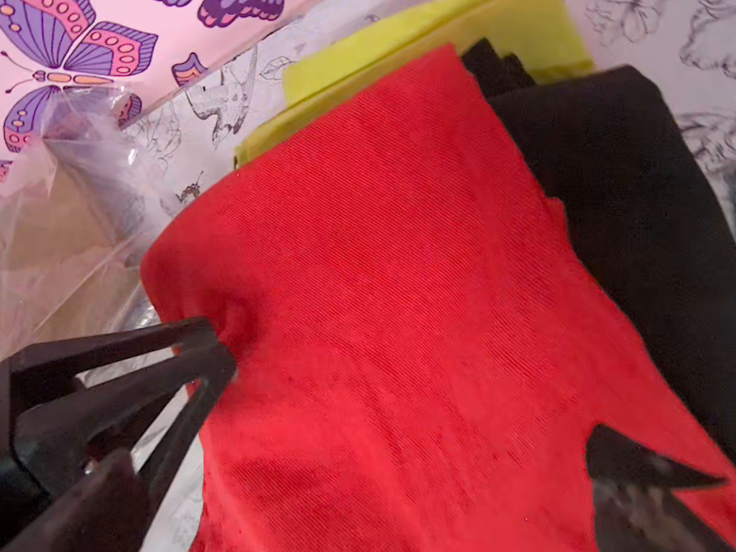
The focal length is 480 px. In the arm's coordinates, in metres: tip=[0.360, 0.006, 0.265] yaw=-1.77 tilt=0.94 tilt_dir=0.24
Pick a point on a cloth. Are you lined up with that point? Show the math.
Cloth: pixel (434, 349)
Going straight down, the gripper lands at: (505, 442)
Gap right in the picture ~ -0.025 m
Gap up in the picture ~ 0.032 m
Picture right, in the arm's axes = (cos(yaw), sin(yaw)) = (cos(-1.77), sin(-1.77)) = (-0.198, -0.980)
Picture up, in the arm's axes = (-sin(yaw), cos(yaw)) = (0.980, -0.198)
Move = gap right * picture right + gap up * picture up = -0.025 * (-0.198, -0.980) + 0.032 * (0.980, -0.198) = (0.036, 0.018) m
Target = tip + move = (0.360, 0.006) + (0.036, 0.018) = (0.396, 0.024) m
Length of the move = sqrt(0.036**2 + 0.018**2) = 0.040 m
Lined up (within 0.02 m)? 0.040 >= 0.02, so no
